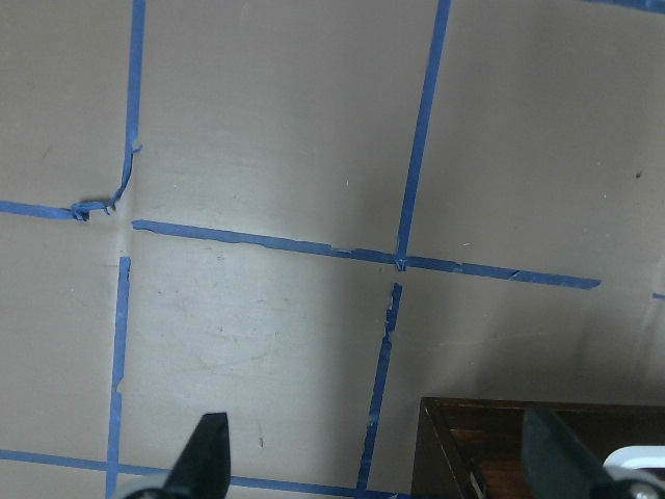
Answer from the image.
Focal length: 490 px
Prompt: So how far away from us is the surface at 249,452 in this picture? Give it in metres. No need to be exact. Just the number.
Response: 0.47

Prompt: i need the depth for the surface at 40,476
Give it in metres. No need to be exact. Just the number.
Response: 0.47

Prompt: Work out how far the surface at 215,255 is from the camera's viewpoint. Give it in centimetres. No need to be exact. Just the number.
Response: 43

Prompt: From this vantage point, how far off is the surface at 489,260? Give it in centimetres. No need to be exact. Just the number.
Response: 44

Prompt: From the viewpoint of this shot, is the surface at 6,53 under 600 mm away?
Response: yes

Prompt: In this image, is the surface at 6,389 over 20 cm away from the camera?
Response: yes

